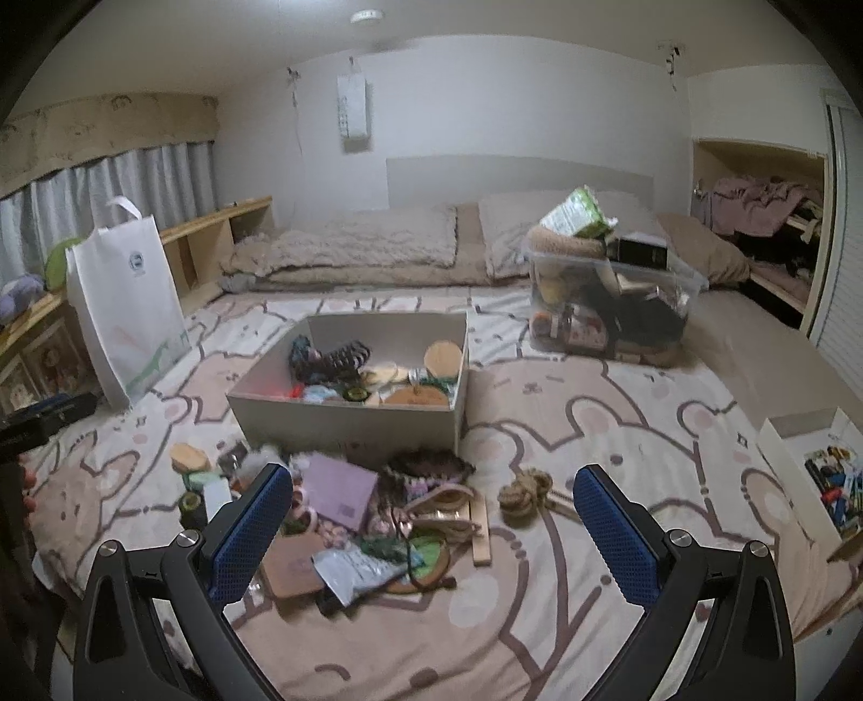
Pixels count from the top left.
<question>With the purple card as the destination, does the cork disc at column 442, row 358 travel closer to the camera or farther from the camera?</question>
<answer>closer</answer>
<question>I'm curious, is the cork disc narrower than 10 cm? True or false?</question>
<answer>true</answer>
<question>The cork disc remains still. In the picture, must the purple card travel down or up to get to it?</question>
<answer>up</answer>
